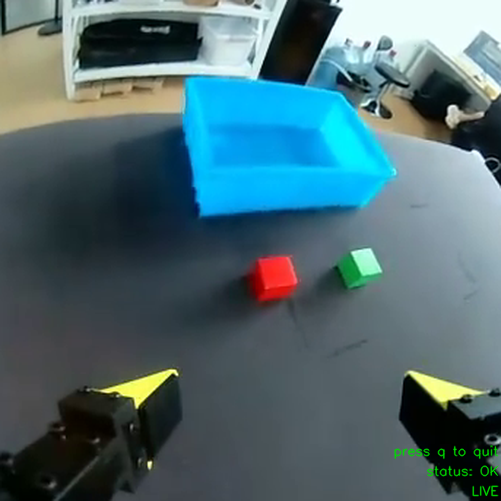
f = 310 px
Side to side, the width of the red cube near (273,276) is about 4.3 cm.
